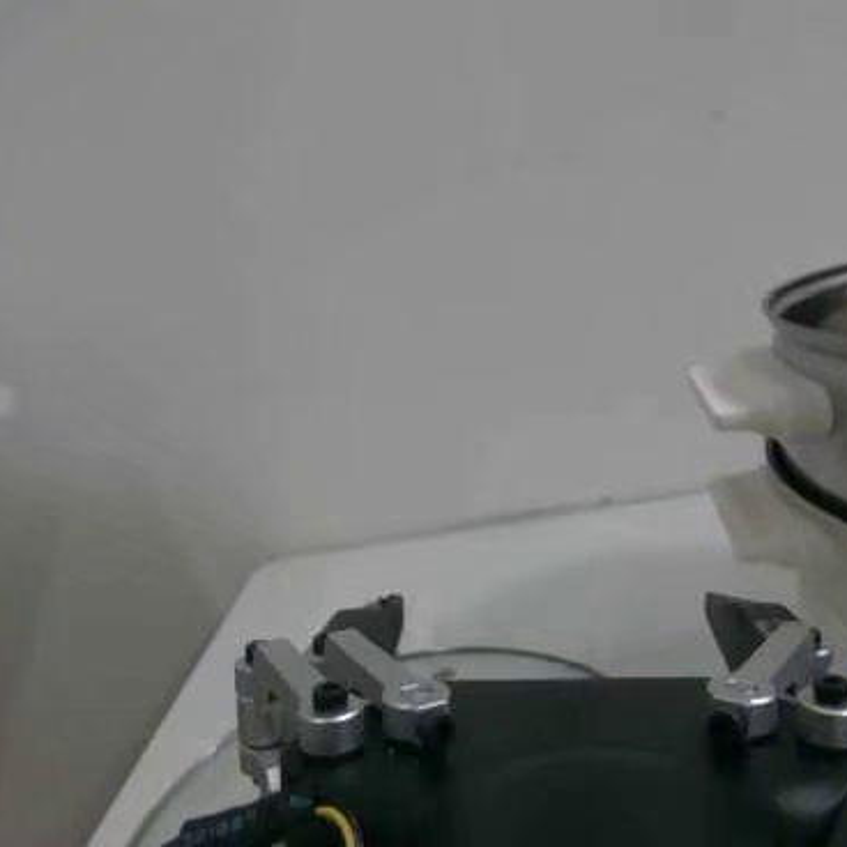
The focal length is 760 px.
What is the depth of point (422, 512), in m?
0.700
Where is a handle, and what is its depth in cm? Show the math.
Position in the image: (758, 399)
Endpoints: (696, 394), (827, 394)
Size in the image = 827 - 696 = 131 px
Actual size ≈ 5.5 cm
Depth = focal length * actual size / size in the image = 760 * 5.5 / 131 = 31.9 cm
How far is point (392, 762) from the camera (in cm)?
14.9
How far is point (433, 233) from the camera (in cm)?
62.7
